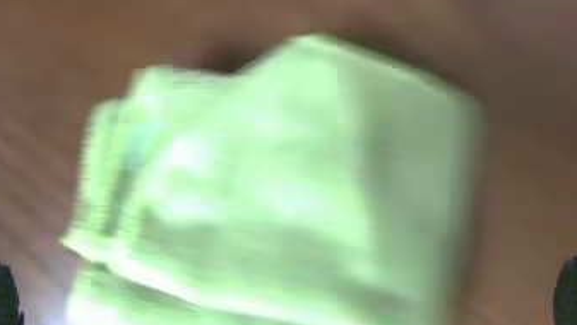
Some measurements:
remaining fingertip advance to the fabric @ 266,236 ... 3.9 in
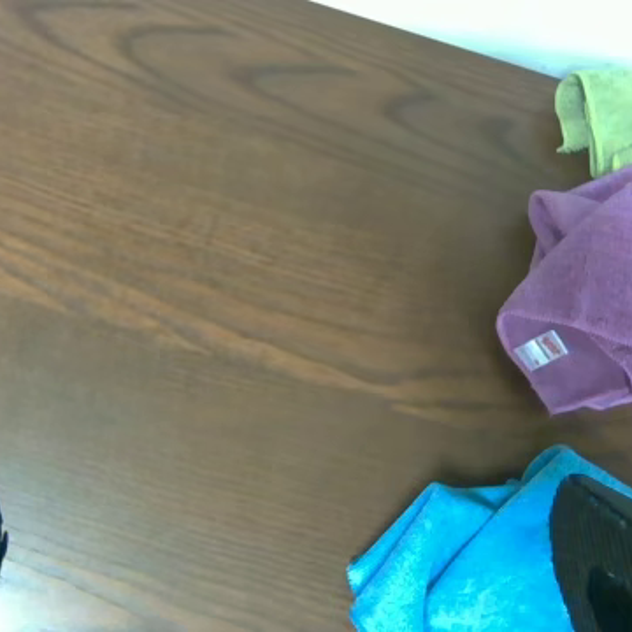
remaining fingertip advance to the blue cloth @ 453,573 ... 7.1 in
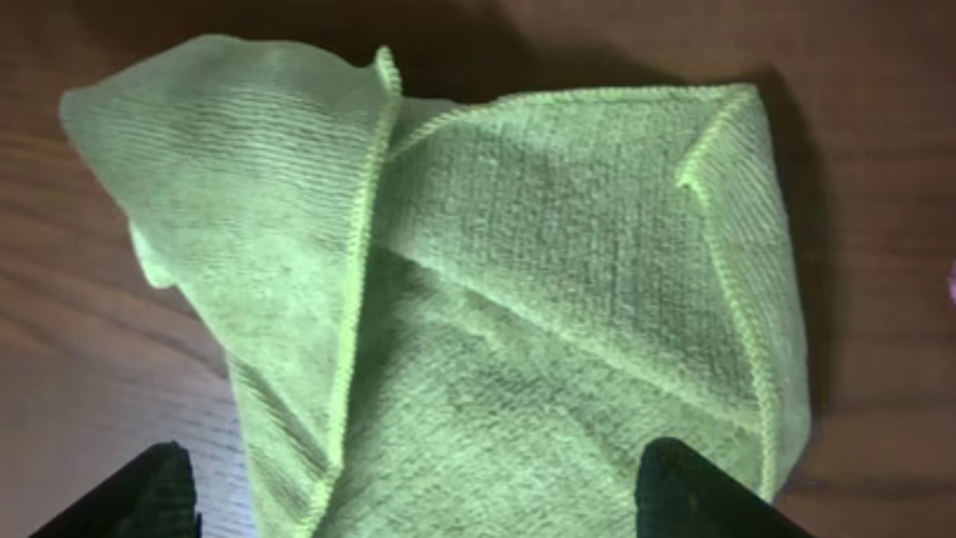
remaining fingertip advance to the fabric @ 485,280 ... 5.0 in
